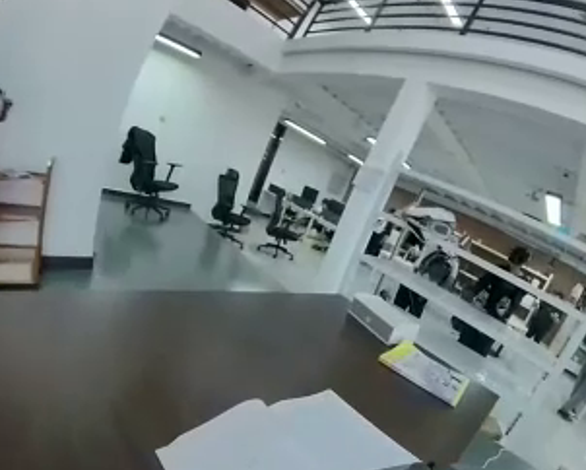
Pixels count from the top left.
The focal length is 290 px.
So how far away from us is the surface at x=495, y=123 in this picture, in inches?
About 113.5 inches from the camera.

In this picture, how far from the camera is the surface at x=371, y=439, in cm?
Roughly 43.9 centimetres from the viewpoint.

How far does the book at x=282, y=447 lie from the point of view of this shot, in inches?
Estimated at 15.2 inches.

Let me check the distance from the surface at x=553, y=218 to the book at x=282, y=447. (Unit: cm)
Around 445.8 centimetres.

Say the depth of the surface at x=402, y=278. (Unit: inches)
That's 94.8 inches.

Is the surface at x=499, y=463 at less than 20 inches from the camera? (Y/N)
N

